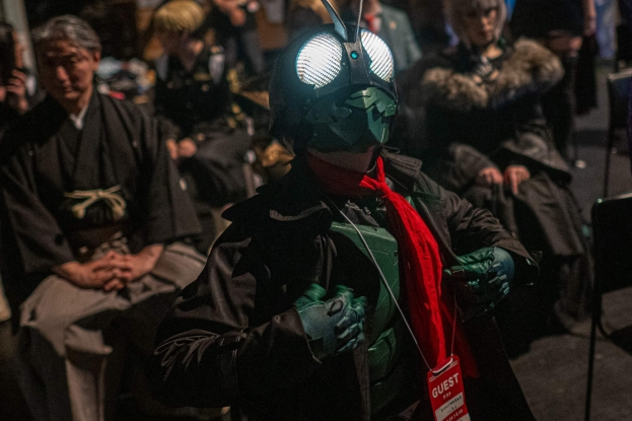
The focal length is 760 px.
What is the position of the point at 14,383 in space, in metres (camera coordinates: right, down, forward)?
(-1.39, 0.80, 3.69)

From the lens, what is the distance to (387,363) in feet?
5.90

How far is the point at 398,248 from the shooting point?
1798 millimetres

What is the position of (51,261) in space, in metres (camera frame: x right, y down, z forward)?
(-0.98, 0.19, 2.94)

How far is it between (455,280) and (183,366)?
65 cm

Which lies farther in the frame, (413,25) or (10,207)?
(413,25)

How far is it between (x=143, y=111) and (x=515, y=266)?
179cm

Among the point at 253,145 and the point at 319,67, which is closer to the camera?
the point at 319,67

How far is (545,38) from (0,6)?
7850mm

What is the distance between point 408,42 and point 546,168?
209 centimetres

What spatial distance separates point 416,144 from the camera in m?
4.68

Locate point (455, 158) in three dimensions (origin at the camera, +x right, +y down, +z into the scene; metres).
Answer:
(0.65, -0.24, 3.47)

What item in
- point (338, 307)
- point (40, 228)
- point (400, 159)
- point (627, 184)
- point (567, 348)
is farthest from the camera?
point (627, 184)

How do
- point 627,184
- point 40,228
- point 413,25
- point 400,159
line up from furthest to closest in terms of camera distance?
point 413,25
point 627,184
point 40,228
point 400,159

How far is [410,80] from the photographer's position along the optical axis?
11.9 ft

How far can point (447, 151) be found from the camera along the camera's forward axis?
351 cm

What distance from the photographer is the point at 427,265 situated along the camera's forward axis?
1780 mm

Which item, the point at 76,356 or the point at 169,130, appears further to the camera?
the point at 169,130

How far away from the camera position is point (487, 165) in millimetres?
3460

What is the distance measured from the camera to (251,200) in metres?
1.77

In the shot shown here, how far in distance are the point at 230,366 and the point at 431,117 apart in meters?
2.26

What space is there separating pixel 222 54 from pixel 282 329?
11.2ft

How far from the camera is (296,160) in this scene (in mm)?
1757
